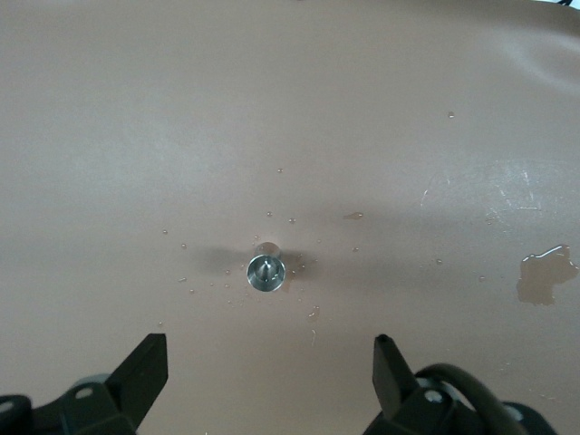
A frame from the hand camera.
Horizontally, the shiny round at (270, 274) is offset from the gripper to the left.
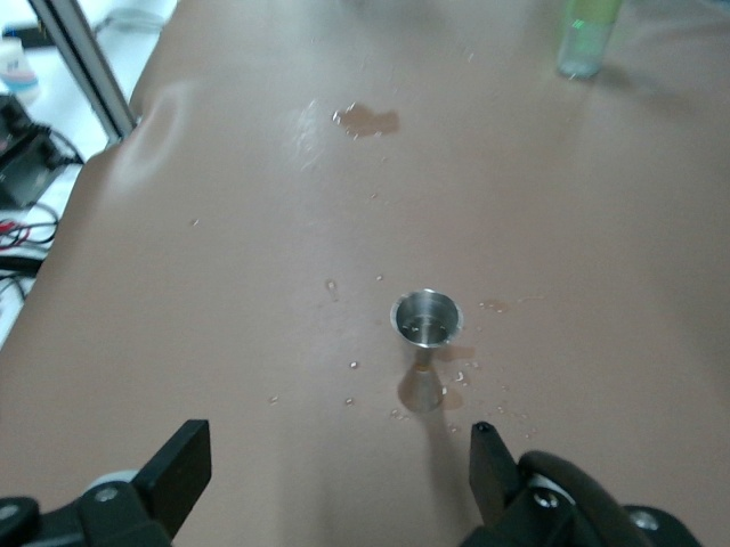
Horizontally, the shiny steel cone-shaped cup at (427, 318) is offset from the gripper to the right.
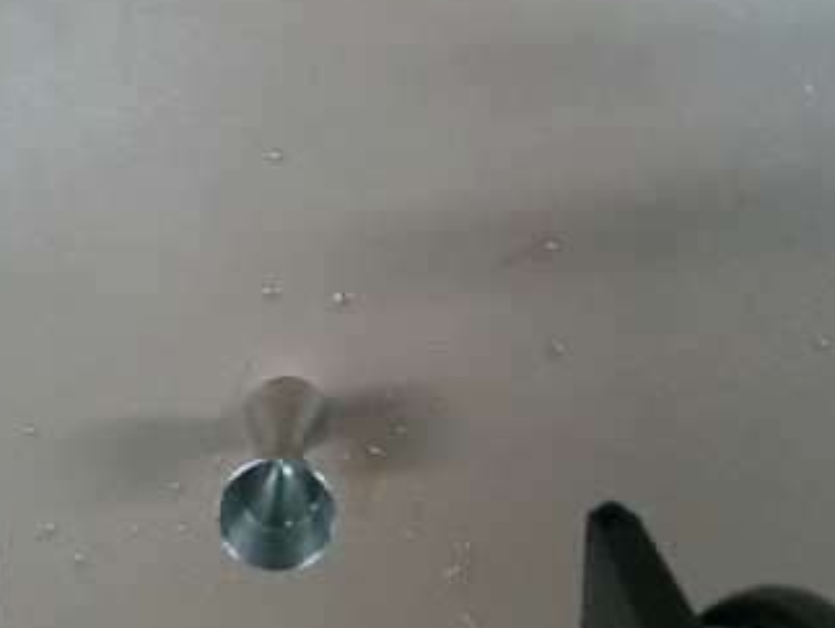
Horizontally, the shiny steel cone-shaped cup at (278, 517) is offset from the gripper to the left.
